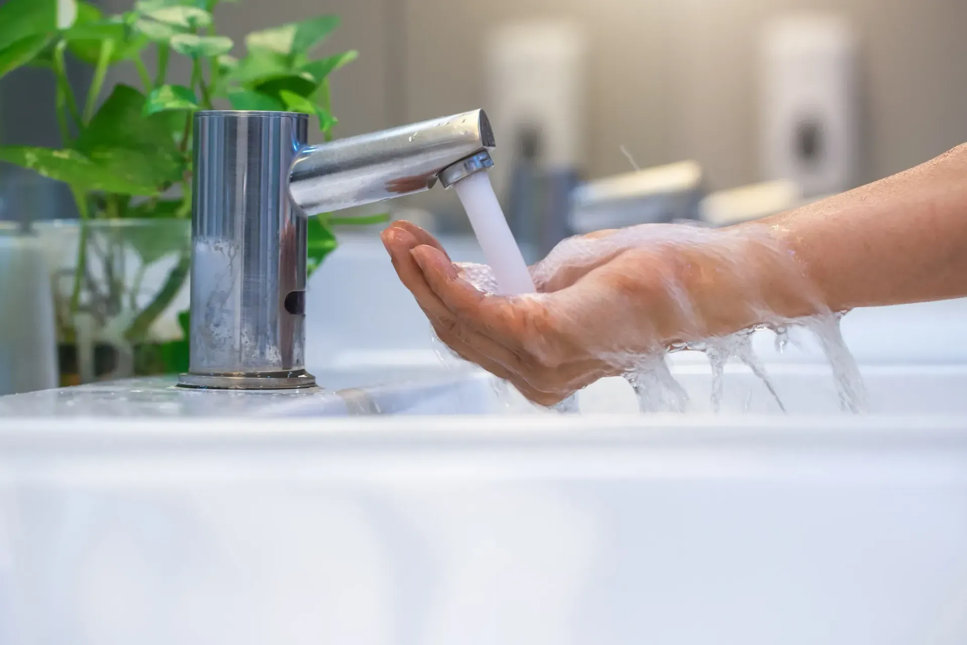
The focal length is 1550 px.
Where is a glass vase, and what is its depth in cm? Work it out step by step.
Pixel: (119, 295)
Opposite edges: (113, 219), (125, 376)
Size in pixels = √((125 - 113)² + (376 - 219)²) = 157 px
Real size ≈ 8.5 cm
Depth = focal length × real size / size in pixels = 1550 × 8.5 / 157 = 83.9 cm
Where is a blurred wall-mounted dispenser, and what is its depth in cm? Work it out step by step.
Pixel: (537, 124)
Opposite edges: (535, 21), (539, 255)
Size in pixels = √((539 - 535)² + (255 - 21)²) = 234 px
Real size ≈ 24.2 cm
Depth = focal length × real size / size in pixels = 1550 × 24.2 / 234 = 160.3 cm
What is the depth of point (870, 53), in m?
1.645
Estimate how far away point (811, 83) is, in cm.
164.5
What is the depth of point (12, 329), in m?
0.781
